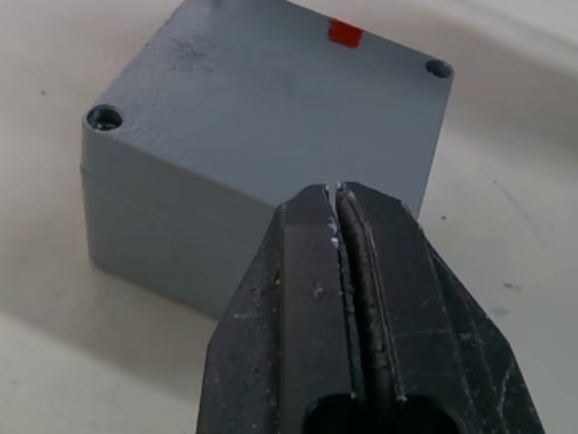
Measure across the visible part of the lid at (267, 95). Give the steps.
Physical size ~ 7.7 cm
Opposite edges: (125, 70), (440, 126)
Size in pixels = sqrt((440 - 125)**2 + (126 - 70)**2) = 320 px
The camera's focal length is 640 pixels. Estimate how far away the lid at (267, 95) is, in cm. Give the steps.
Distance = focal length * physical size / size in pixels = 640 * 7.7 / 320 = 15.4 cm
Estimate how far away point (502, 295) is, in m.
0.201
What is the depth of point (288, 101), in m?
0.151
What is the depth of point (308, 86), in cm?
15.5
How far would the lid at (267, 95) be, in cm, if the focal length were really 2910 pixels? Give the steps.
Distance = focal length * physical size / size in pixels = 2910 * 7.7 / 320 = 70.0 cm
